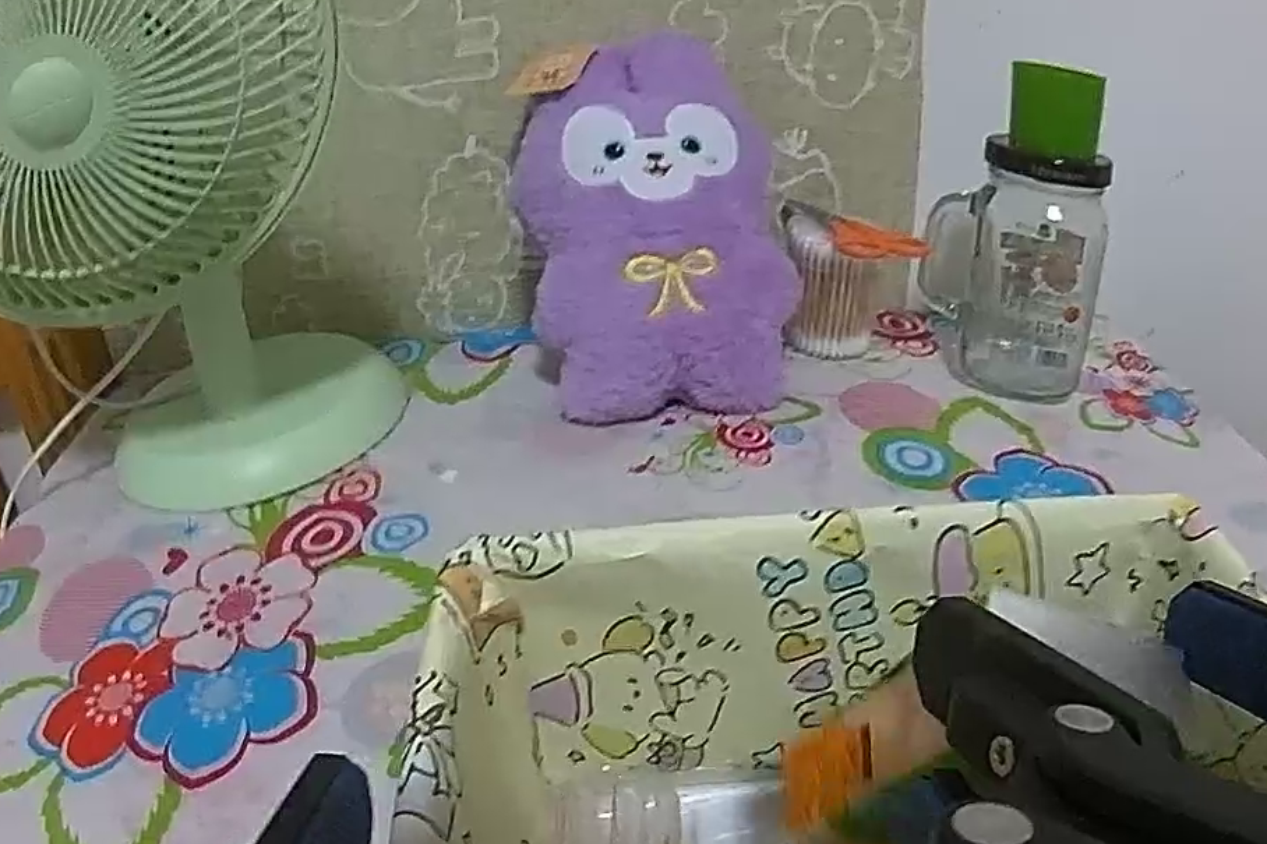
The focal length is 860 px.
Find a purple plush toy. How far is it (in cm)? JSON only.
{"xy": [639, 182], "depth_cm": 40.1}
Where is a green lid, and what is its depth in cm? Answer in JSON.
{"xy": [1051, 99], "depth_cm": 35.7}
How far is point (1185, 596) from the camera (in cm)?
13.6
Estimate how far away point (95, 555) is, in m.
0.359
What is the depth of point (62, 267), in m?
0.277
